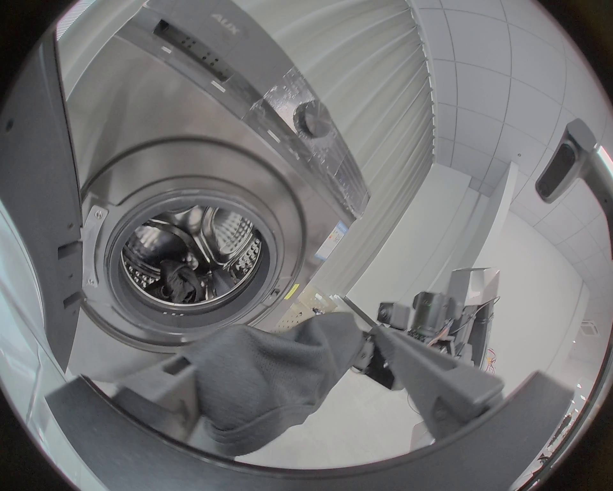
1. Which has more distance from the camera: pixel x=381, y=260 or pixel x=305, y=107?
pixel x=381, y=260
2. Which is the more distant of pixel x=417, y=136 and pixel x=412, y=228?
pixel x=412, y=228
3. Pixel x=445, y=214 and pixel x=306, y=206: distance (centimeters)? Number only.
277
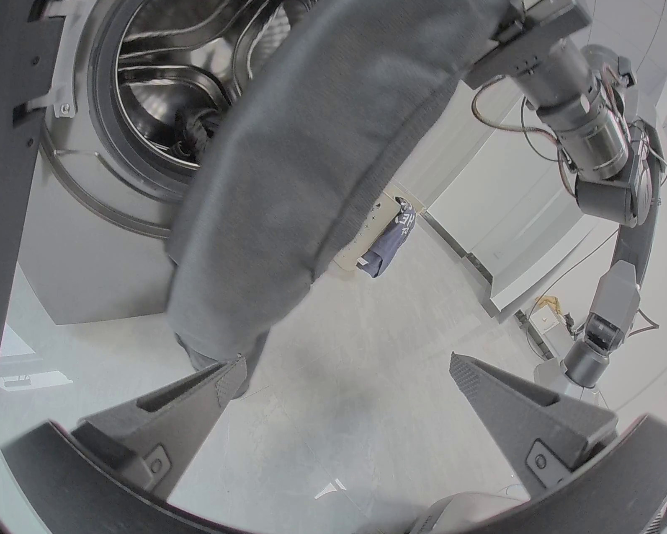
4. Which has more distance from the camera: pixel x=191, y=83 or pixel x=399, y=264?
pixel x=399, y=264
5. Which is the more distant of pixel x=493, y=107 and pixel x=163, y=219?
pixel x=493, y=107
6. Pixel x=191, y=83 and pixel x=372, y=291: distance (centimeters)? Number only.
89
